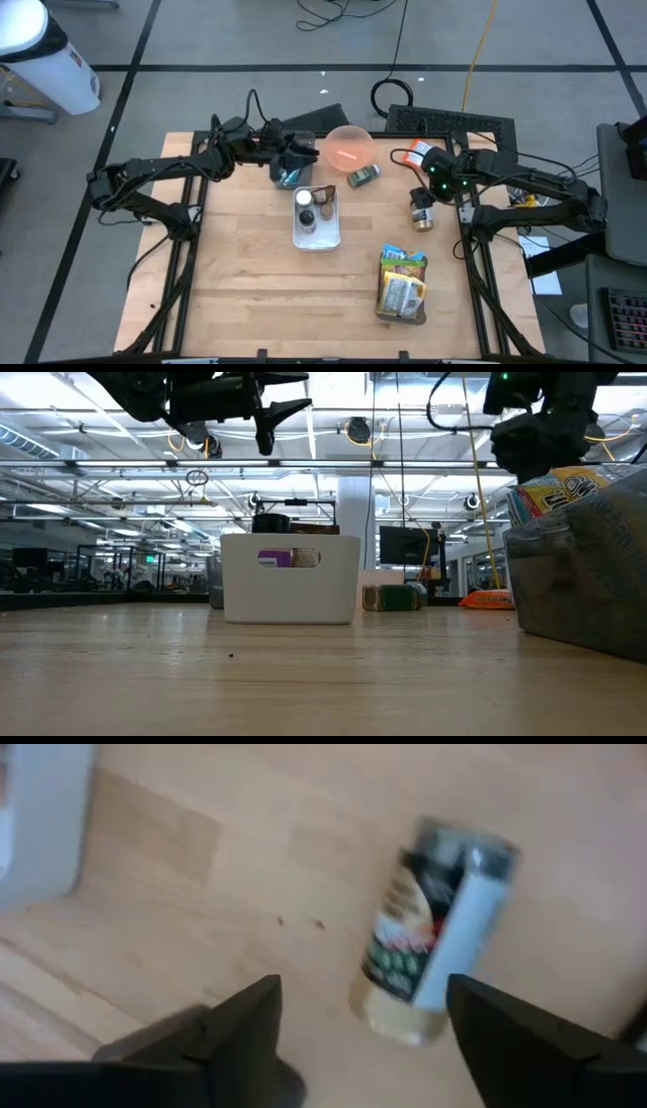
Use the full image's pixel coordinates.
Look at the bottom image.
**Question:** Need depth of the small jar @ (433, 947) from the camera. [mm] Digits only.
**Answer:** 174

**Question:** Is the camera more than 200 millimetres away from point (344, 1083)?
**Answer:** yes

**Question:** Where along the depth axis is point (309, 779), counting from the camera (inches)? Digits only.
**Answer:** 9.0

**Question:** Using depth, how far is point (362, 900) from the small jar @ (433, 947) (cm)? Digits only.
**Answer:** 7.1

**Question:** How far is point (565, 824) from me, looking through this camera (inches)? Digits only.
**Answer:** 7.5

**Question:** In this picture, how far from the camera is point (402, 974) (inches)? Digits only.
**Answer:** 7.1

